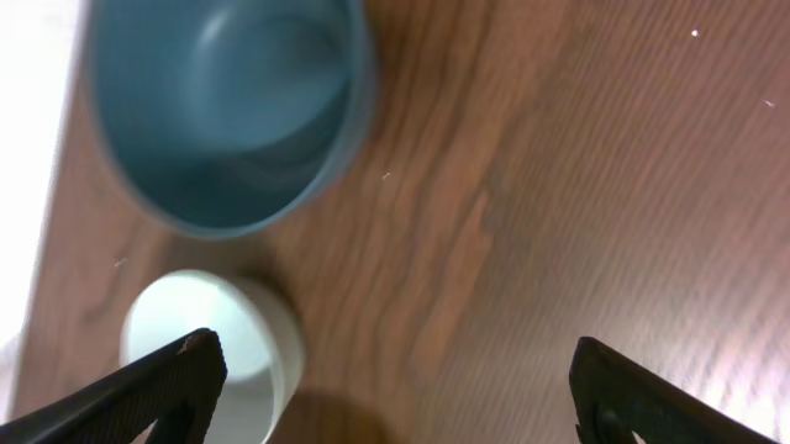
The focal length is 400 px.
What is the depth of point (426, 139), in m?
0.224
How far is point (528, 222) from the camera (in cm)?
21.0
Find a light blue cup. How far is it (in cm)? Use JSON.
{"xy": [235, 79], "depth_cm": 25.9}
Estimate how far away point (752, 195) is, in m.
0.178
